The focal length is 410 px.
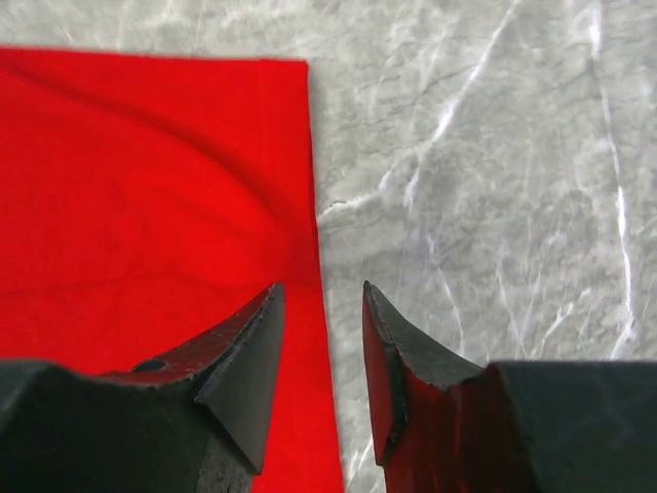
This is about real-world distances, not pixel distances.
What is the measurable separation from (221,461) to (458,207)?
18.6cm

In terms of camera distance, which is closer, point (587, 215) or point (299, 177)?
point (299, 177)

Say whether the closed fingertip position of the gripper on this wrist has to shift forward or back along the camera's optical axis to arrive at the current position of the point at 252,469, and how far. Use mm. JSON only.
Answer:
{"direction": "back", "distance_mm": 50}

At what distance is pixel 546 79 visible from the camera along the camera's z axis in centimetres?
22.8

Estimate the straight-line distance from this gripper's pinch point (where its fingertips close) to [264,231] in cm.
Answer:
6.6

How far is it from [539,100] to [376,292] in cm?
17.0

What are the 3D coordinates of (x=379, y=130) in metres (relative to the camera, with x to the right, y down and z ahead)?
(0.022, -0.059, 0.210)

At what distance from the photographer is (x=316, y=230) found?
0.209m

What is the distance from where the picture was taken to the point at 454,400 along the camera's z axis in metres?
0.043

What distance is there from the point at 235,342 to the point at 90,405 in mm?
51

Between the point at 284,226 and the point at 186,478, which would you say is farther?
the point at 284,226

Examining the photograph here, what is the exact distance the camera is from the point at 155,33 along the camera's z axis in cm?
18.1

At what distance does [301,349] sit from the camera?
214 millimetres

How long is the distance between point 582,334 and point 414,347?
0.224 metres

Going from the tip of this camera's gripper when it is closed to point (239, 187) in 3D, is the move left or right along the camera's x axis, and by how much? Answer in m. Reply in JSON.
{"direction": "left", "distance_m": 0.042}

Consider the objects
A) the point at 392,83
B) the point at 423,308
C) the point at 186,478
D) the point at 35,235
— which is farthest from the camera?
the point at 423,308

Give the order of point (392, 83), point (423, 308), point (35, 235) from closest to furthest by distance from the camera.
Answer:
point (35, 235) < point (392, 83) < point (423, 308)

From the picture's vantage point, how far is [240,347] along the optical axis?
8.9cm

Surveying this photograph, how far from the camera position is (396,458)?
0.068 metres

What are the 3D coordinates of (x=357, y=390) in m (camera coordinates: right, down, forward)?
(0.012, 0.083, 0.228)

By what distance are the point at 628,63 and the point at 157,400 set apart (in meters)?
0.301

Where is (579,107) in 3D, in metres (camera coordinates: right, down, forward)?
(0.143, -0.081, 0.235)

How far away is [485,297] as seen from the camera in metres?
0.238

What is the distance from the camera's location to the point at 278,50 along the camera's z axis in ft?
0.636

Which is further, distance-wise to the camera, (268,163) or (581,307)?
(581,307)

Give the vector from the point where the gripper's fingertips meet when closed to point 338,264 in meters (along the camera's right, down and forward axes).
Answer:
(0.006, -0.008, 0.066)

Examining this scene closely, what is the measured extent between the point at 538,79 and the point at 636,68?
0.226ft
